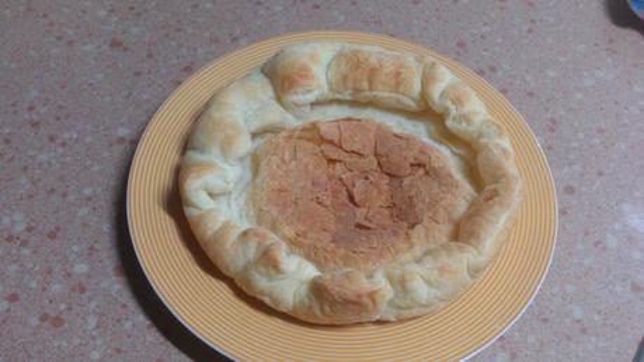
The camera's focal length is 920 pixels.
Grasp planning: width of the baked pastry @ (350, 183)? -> 21.0cm
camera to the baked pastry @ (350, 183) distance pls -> 58.3cm
